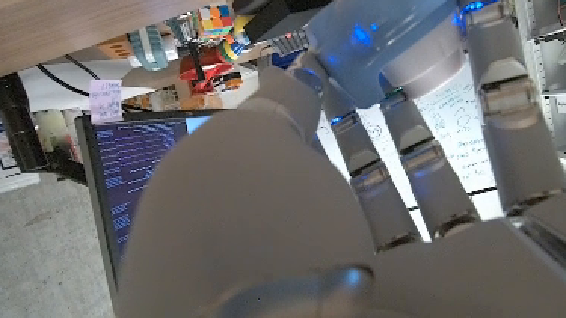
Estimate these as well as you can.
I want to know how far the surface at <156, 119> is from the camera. I'd say 864mm.
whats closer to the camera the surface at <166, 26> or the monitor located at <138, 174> That would be the surface at <166, 26>.
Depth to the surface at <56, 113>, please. It's about 1244mm away.
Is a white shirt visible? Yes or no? No
